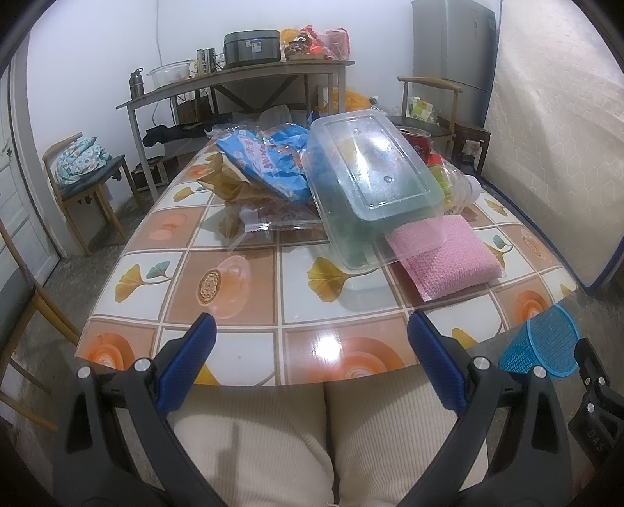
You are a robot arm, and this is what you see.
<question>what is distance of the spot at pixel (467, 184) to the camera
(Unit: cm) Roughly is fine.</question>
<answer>About 25 centimetres</answer>
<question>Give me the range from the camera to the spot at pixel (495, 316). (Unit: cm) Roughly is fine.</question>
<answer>About 16 centimetres</answer>
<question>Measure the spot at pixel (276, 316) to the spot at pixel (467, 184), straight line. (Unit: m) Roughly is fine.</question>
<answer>About 0.28 metres</answer>
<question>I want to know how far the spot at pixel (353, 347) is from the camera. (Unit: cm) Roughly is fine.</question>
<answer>About 16 centimetres</answer>
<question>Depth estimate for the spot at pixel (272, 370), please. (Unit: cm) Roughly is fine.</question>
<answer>About 15 centimetres</answer>
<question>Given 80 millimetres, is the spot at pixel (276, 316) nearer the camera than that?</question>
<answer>Nope</answer>
